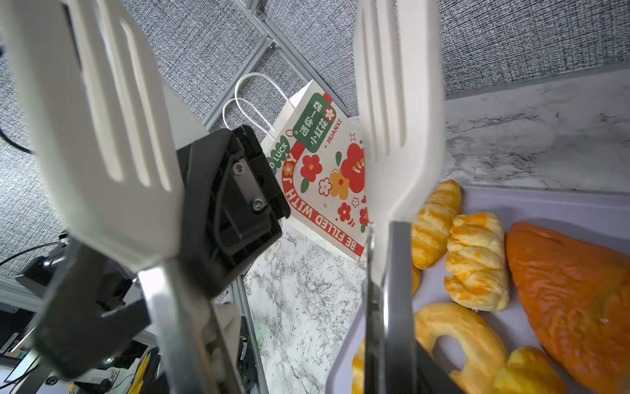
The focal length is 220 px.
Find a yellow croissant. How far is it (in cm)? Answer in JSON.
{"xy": [443, 204], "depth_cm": 33.1}
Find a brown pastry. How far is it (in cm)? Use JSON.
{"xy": [556, 302], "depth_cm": 19.8}
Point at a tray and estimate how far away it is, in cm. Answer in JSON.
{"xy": [530, 204], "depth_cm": 28.2}
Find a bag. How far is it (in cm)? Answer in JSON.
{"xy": [311, 144], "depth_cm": 39.1}
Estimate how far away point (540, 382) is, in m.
0.181
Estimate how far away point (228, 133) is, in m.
0.106
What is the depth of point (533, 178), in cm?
29.8
